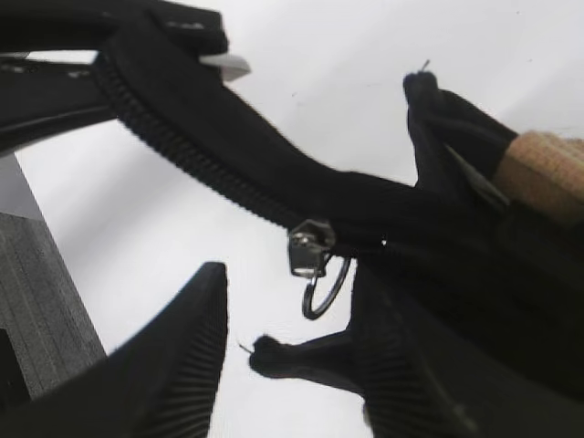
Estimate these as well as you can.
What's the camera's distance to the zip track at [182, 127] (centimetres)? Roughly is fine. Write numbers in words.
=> nine centimetres
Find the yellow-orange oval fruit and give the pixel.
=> no yellow-orange oval fruit visible
